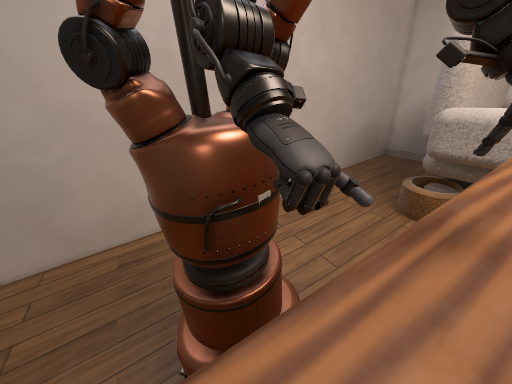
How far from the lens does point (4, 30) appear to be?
1.04 meters

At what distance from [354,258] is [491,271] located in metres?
1.20

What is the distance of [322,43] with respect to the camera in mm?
2030

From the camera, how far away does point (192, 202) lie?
1.463 feet

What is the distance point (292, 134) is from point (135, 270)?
159.3 cm

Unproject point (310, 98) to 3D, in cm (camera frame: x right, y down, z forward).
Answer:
(56.9, -97.6, 217.8)

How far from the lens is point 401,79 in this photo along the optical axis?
2856 millimetres

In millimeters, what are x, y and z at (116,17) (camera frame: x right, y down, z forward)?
(-225, -281, 336)

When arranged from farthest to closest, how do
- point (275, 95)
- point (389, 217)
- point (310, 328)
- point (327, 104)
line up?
point (327, 104)
point (389, 217)
point (310, 328)
point (275, 95)

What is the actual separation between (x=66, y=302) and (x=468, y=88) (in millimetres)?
2852

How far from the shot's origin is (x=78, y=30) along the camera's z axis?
33.5 centimetres

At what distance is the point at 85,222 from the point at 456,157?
2.60 meters

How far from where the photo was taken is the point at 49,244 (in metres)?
1.43

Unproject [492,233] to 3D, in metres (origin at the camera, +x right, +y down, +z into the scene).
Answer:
(0.368, 0.065, 0.325)

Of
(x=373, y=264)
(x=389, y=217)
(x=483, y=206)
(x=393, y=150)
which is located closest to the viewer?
(x=373, y=264)

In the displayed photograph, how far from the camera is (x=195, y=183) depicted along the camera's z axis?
0.43 meters

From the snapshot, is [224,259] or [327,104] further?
[327,104]

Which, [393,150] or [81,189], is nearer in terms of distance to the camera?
[81,189]

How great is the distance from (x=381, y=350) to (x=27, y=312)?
178.7cm

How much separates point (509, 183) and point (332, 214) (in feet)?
4.61

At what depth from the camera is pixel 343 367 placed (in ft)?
0.60

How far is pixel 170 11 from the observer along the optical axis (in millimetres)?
1350
